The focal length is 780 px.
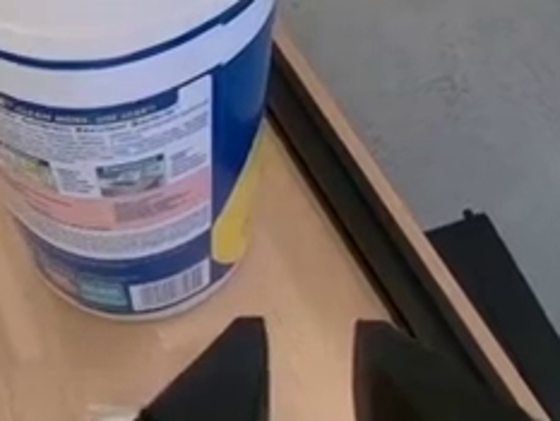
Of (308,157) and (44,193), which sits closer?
(44,193)

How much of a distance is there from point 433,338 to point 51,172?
186 millimetres

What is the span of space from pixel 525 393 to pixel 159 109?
8.35 inches

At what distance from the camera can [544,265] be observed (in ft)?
4.448

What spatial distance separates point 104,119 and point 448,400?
0.510 feet

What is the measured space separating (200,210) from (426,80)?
1.313 m

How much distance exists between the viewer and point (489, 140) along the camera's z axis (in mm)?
1473

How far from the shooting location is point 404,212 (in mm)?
373

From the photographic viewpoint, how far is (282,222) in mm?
381

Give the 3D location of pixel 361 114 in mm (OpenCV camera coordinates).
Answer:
(151, -181, 1482)

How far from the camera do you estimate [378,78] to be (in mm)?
1527

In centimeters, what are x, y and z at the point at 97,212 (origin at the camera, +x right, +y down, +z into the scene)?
(-6.1, 0.1, 25.8)

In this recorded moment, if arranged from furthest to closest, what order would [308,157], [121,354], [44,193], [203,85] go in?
[308,157]
[121,354]
[44,193]
[203,85]

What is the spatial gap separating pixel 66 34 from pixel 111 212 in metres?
0.085

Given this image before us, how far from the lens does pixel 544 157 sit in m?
1.465

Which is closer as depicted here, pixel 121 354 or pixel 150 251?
pixel 150 251

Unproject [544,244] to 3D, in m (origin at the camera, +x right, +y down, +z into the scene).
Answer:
(0.457, 0.059, 1.377)

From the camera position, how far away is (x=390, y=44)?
1571 millimetres

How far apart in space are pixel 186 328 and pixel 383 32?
1324mm

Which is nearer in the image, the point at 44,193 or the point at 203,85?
the point at 203,85

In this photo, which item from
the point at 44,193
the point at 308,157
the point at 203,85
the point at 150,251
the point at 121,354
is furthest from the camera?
the point at 308,157

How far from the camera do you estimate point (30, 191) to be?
0.257 meters

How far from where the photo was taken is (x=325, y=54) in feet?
5.079
